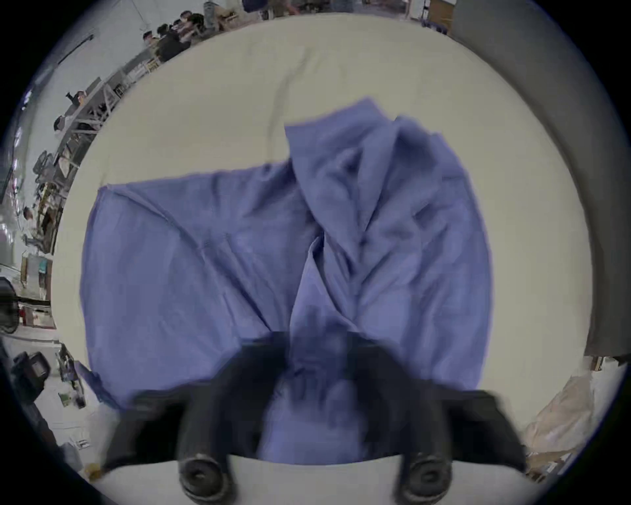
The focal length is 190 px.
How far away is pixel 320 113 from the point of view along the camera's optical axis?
0.181 metres

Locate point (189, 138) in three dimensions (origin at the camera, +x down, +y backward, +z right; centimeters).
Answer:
(-16.6, -19.7, -18.3)

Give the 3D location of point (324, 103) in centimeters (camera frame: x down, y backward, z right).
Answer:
(-18.4, -18.4, 1.1)

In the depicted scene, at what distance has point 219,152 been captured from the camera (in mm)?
183

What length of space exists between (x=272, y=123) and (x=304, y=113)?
40 mm

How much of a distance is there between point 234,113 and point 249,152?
0.303 ft

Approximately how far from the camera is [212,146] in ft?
0.610

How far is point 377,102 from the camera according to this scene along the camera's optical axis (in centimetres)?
18.0

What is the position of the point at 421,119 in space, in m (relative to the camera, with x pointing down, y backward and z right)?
(-0.168, -0.171, 0.134)

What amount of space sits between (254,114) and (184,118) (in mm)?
157

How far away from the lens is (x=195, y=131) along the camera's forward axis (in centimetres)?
19.9

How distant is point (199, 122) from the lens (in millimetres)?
203

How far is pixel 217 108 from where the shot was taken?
20.5cm

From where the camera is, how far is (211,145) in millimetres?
186

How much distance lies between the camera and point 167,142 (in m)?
0.205
